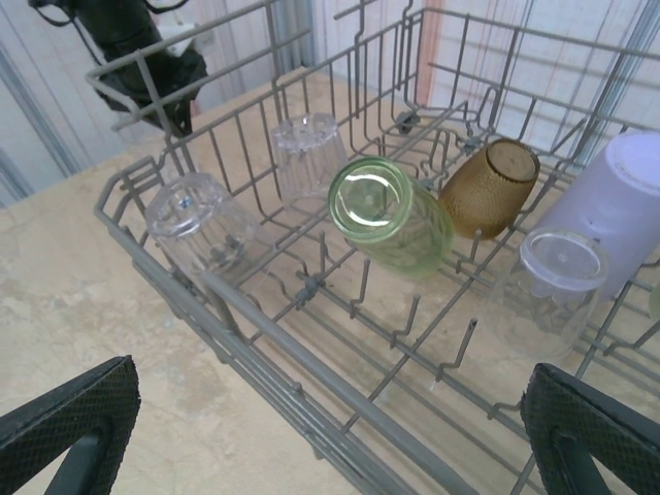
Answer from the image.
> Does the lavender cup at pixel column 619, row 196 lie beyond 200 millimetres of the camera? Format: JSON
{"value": true}
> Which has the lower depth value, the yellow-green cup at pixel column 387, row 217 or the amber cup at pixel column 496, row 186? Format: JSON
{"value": "yellow-green cup"}
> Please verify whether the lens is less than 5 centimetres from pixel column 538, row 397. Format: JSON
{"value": false}
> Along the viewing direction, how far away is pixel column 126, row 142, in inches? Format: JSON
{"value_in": 26.7}
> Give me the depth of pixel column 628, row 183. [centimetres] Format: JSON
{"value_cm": 25.9}
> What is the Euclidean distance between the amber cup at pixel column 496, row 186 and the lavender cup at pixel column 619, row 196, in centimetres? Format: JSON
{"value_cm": 9.5}
